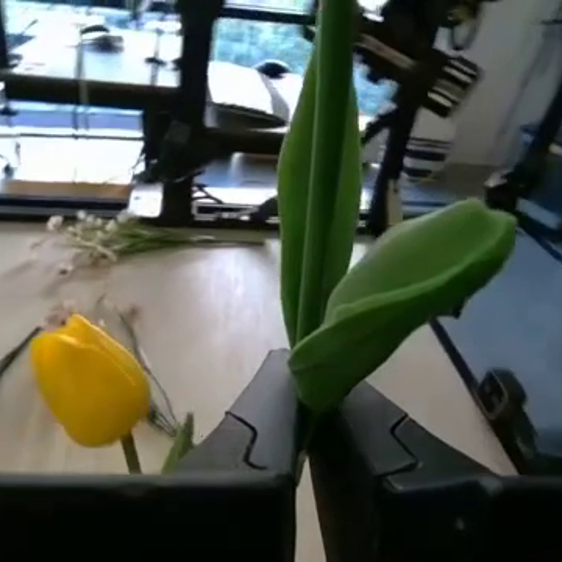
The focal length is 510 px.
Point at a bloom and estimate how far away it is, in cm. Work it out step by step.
Location: (88, 372)
Edge pixels: (59, 328), (124, 436)
Apparent size = sqrt((124 - 59)**2 + (436 - 328)**2) = 126 px
Physical size ~ 4.4 cm
Depth = focal length * physical size / apparent size = 510 * 4.4 / 126 = 17.8 cm
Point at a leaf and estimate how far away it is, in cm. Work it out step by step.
Location: (442, 252)
Edge pixels: (294, 373), (494, 211)
Apparent size = sqrt((494 - 294)**2 + (373 - 211)**2) = 257 px
Physical size ~ 4.2 cm
Depth = focal length * physical size / apparent size = 510 * 4.2 / 257 = 8.3 cm
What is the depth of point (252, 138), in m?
1.139
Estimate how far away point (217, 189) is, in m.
0.960
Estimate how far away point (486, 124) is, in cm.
330.6
